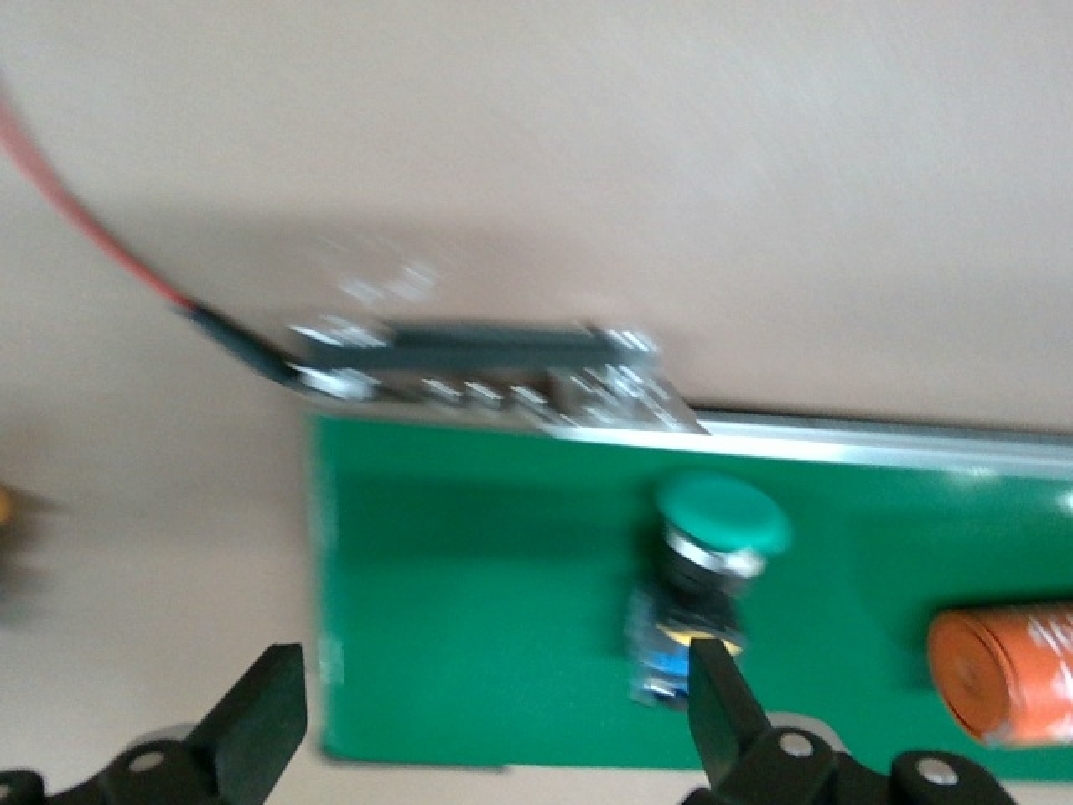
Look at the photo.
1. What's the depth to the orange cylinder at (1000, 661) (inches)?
about 9.1in
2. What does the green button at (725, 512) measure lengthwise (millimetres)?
about 46mm
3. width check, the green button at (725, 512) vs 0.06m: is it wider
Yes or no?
no
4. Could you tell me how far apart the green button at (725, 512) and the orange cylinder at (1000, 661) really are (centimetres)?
about 11.7cm
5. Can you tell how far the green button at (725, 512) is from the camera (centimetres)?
about 22.2cm
